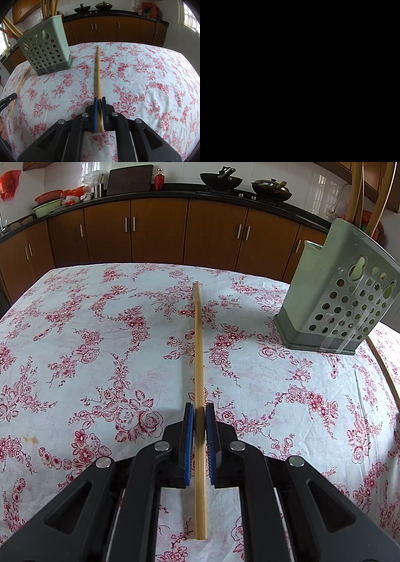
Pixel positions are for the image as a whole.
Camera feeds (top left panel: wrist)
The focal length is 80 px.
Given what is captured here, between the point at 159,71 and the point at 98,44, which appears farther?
the point at 98,44

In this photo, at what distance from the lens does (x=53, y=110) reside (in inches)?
4.63

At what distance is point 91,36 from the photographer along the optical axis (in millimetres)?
1121

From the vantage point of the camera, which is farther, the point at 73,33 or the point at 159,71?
the point at 73,33

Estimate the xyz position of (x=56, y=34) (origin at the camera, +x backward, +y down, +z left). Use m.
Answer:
(-0.115, -0.095, 0.086)

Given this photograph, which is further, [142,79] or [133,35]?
[133,35]

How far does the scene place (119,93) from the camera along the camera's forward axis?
13.5cm

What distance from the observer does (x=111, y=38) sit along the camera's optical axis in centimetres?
115.9

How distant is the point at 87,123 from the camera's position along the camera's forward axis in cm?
6.8

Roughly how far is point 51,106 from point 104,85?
0.113 metres

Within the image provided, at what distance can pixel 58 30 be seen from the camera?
116 mm

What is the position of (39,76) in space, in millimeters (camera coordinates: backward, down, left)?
(-184, -14, 189)

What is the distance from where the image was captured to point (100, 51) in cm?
23.3

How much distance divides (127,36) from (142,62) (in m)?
1.240

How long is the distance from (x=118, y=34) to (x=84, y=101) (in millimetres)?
1315

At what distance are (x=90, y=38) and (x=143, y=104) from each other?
1303mm

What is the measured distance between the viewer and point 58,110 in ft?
0.389
